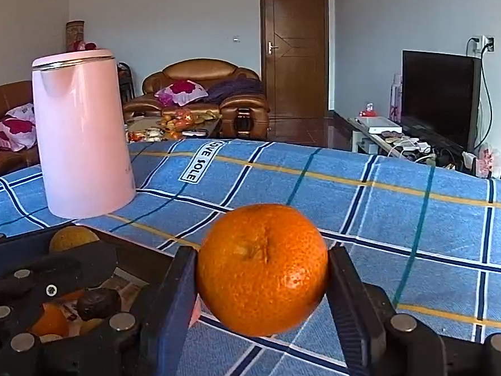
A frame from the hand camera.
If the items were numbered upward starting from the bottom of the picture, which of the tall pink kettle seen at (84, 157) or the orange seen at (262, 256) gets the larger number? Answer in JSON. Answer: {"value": "the tall pink kettle"}
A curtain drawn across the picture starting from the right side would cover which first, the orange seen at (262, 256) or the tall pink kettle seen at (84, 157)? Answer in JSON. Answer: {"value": "the orange"}
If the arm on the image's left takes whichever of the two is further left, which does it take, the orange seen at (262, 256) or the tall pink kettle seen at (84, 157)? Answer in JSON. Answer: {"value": "the tall pink kettle"}
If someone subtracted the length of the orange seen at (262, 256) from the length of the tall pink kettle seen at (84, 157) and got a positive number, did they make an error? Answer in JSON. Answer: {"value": "no"}
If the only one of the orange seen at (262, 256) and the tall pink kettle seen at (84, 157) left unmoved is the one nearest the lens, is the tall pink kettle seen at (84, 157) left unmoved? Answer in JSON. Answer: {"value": "no"}
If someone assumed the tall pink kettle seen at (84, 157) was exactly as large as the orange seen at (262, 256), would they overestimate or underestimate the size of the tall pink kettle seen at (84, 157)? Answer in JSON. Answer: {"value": "underestimate"}
